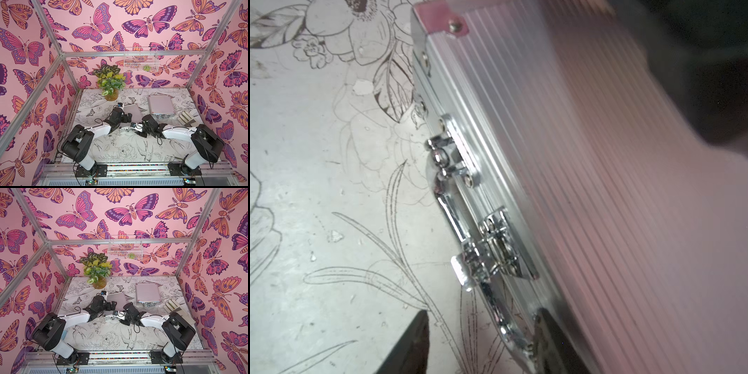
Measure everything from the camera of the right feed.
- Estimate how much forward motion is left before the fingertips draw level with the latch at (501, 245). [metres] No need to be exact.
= 0.02
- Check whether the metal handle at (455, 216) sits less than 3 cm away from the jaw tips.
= no
